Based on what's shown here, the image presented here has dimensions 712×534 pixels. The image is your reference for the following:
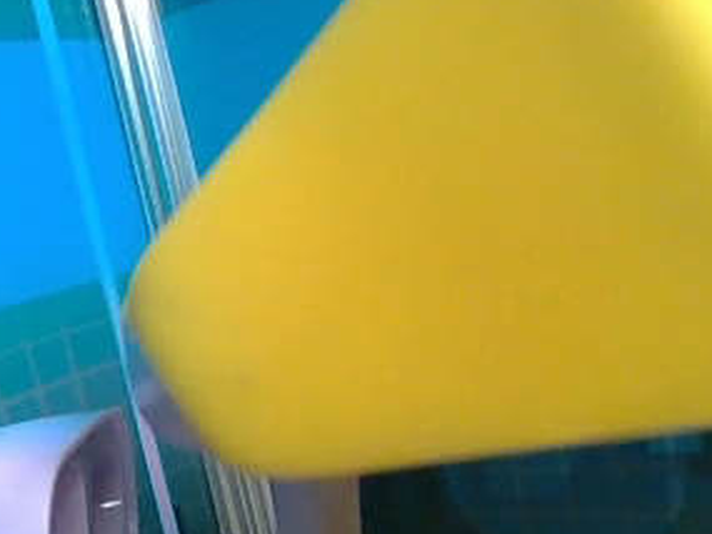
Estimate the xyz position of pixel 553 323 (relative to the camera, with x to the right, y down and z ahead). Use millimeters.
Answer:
(9, 3, 48)

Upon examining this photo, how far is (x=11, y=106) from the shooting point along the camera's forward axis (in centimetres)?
71.2

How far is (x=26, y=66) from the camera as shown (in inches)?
28.74

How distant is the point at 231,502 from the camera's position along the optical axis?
831 mm

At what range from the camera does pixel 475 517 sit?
2.480 ft

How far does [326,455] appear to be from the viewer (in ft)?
0.18

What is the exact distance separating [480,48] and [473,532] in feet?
2.47

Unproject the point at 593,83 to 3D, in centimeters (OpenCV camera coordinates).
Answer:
(1.0, -0.8, 4.4)

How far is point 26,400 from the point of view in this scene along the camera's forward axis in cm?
68.1

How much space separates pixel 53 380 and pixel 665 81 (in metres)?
0.71

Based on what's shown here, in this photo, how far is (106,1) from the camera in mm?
793

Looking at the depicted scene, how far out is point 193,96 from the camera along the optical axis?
810mm

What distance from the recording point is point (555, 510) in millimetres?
723

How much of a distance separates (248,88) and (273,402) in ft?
2.45

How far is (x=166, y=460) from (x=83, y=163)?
25.2 centimetres

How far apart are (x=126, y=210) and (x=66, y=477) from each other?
2.447 feet

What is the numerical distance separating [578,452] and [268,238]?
689mm

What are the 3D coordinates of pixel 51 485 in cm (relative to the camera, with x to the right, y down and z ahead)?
(-2.2, 1.6, 6.7)
